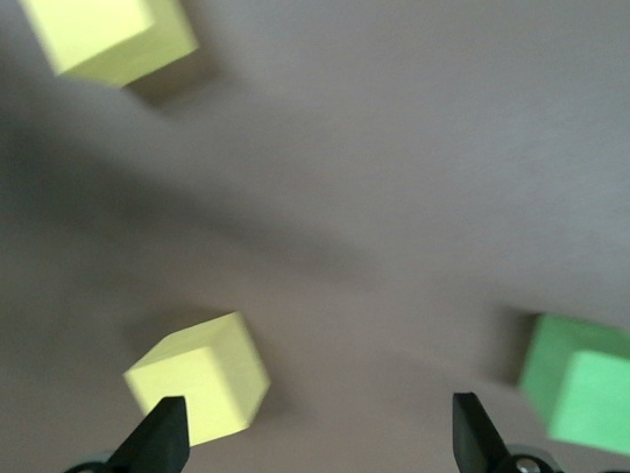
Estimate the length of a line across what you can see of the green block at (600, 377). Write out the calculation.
Physical size ≈ 8.1 cm
Edge pixels: (582, 444), (614, 328)
Size in the image = √((614 − 582)² + (444 − 328)²) = 120 px
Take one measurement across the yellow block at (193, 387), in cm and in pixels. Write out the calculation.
Physical size ≈ 8.4 cm
Edge pixels: (143, 409), (259, 359)
Size in the image = √((259 − 143)² + (409 − 359)²) = 126 px
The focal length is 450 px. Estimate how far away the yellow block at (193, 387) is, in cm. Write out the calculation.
Distance from the camera = focal length × physical size / size in the image = 450 × 8.4 / 126 = 30.0 cm
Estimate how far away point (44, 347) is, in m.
0.35
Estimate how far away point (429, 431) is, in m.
0.34
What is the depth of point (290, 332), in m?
0.34
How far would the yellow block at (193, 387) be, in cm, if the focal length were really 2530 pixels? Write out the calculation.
Distance from the camera = focal length × physical size / size in the image = 2530 × 8.4 / 126 = 168.7 cm
